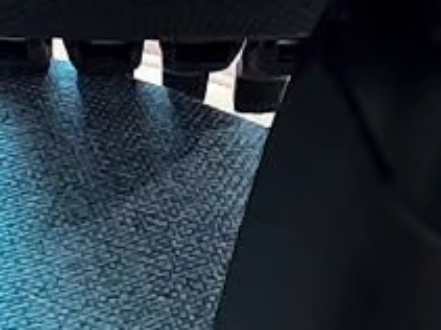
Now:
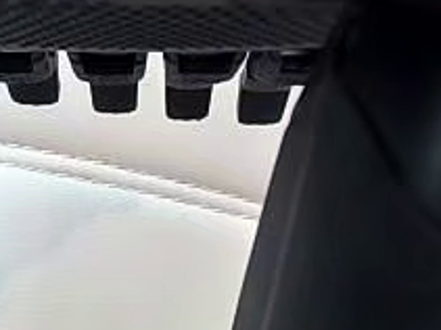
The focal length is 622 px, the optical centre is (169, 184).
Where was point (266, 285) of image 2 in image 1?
on the gripper
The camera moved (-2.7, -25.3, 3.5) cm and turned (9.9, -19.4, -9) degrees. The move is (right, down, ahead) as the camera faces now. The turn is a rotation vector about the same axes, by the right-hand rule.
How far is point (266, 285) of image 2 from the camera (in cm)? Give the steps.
Same point in image 1: it moves with the camera, so can't triangulate
Depth by eye ≈ 6.5 cm
